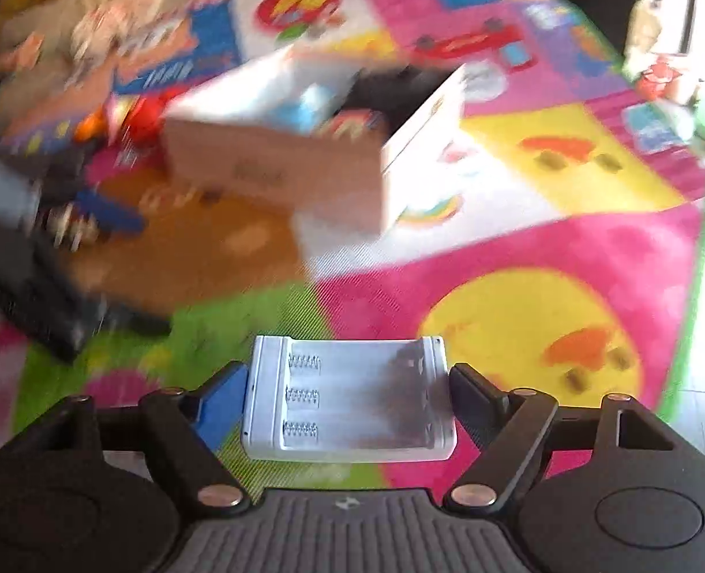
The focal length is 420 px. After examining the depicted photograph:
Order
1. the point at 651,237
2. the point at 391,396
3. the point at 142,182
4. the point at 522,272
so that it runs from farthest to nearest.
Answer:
the point at 142,182 → the point at 651,237 → the point at 522,272 → the point at 391,396

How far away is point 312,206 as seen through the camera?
29.5 centimetres

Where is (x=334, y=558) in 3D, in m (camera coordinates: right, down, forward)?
(-0.002, 0.035, 0.047)

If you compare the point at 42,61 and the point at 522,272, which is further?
the point at 42,61

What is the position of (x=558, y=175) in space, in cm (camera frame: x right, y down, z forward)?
(18.3, -9.7, 34.2)

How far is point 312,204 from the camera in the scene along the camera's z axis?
0.964 ft

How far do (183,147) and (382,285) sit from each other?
19.8cm

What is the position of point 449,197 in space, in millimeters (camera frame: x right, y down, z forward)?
(73, -67, 314)

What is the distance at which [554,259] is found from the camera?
0.854 feet

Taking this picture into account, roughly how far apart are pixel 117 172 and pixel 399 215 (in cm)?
28.2

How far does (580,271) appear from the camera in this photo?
0.822 ft

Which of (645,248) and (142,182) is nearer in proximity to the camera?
(645,248)

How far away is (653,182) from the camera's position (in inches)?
14.04

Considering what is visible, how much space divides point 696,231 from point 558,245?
18.0cm

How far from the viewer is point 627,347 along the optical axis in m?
0.21

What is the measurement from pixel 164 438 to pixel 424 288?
19.8cm

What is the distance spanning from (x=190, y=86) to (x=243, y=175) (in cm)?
28.6

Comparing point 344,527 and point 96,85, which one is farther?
point 96,85

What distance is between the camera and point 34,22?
127.3cm

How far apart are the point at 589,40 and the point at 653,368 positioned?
0.51 meters

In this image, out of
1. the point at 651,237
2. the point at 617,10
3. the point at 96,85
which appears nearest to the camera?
the point at 651,237

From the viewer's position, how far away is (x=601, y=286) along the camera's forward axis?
0.24 m

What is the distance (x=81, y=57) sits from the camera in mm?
1040
